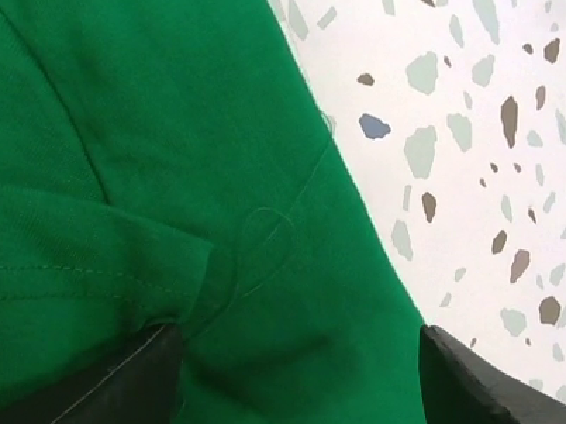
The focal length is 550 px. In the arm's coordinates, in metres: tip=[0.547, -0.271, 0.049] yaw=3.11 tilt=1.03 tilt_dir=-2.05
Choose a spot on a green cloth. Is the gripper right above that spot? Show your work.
Green cloth: at (103, 161)
Spot straight below the gripper: (269, 329)
Error right in the image ~ -0.047 m
Error up in the image ~ 0.044 m
Image right, in the arm's axes = (cos(yaw), sin(yaw)) = (cos(3.11), sin(3.11)) = (-1.000, 0.032)
Image up, in the arm's axes = (-sin(yaw), cos(yaw)) = (-0.032, -1.000)
Move = error right * image right + error up * image up = -0.047 * (-1.000, 0.032) + 0.044 * (-0.032, -1.000) = (0.046, -0.046) m
Goal = tip + move = (0.547, -0.271) + (0.046, -0.046) = (0.593, -0.317) m
Length of the move = sqrt(0.046**2 + (-0.046)**2) = 0.065 m
Lined up (within 0.02 m)? 0.065 >= 0.02, so no
